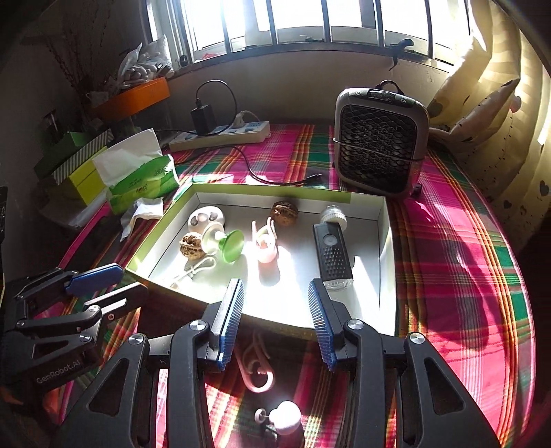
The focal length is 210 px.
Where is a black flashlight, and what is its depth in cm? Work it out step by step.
Pixel: (332, 253)
Edge pixels: (317, 258), (347, 253)
Size in pixels = √((347 - 317)² + (258 - 253)²) = 30 px
Actual size ≈ 2.6 cm
Distance from the camera = focal length · actual size / size in pixels = 210 · 2.6 / 30 = 18.2 cm
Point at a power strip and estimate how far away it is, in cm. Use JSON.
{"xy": [220, 136], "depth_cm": 42.1}
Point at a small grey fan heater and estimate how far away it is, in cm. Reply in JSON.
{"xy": [381, 141], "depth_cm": 20.1}
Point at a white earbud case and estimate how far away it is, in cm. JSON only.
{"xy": [206, 218], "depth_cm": 23.0}
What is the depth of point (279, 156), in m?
0.36
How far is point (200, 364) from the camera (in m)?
0.06
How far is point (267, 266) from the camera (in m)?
0.20
